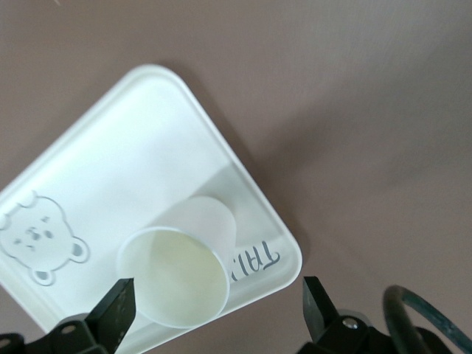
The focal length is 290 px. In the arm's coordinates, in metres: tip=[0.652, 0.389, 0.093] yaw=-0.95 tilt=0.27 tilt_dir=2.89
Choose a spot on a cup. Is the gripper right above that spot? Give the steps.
Cup: pixel (197, 228)
Spot straight below the gripper: (225, 266)
Gap right in the image ≈ -0.020 m
Gap up in the image ≈ 0.022 m
Image right, in the arm's axes = (cos(yaw), sin(yaw)) = (cos(-0.95), sin(-0.95)) = (0.582, -0.813)
Image up, in the arm's axes = (-sin(yaw), cos(yaw)) = (0.813, 0.582)
Move = gap right × image right + gap up × image up = -0.020 × (0.582, -0.813) + 0.022 × (0.813, 0.582) = (0.006, 0.029) m
Goal = tip + move = (0.652, 0.389) + (0.006, 0.029) = (0.658, 0.418) m
Distance to move = √(0.006² + 0.029²) = 0.030 m
Lined up (within 0.02 m)? 0.030 ≥ 0.02, so no
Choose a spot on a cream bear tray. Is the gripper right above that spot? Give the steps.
Cream bear tray: pixel (146, 149)
Spot straight below the gripper: (225, 266)
Gap right in the image ≈ -0.087 m
Gap up in the image ≈ 0.059 m
Image right, in the arm's axes = (cos(yaw), sin(yaw)) = (cos(-0.95), sin(-0.95)) = (0.582, -0.813)
Image up, in the arm's axes = (-sin(yaw), cos(yaw)) = (0.813, 0.582)
Move = gap right × image right + gap up × image up = -0.087 × (0.582, -0.813) + 0.059 × (0.813, 0.582) = (-0.003, 0.105) m
Goal = tip + move = (0.652, 0.389) + (-0.003, 0.105) = (0.649, 0.494) m
Distance to move = √((-0.003)² + 0.105²) = 0.105 m
Lined up (within 0.02 m)? 0.105 ≥ 0.02, so no
